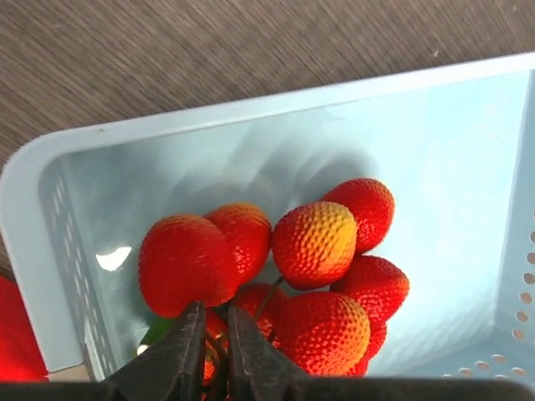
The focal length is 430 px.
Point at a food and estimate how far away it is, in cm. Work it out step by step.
Pixel: (313, 240)
Edges: (313, 203), (313, 288)
Size in pixels = 288 − 203 = 85 px
True size ≈ 3.7 cm
Depth = focal length × true size ÷ size in pixels = 430 × 3.7 ÷ 85 = 18.7 cm
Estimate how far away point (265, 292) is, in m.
0.196
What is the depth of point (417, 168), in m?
0.244
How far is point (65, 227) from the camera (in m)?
0.151
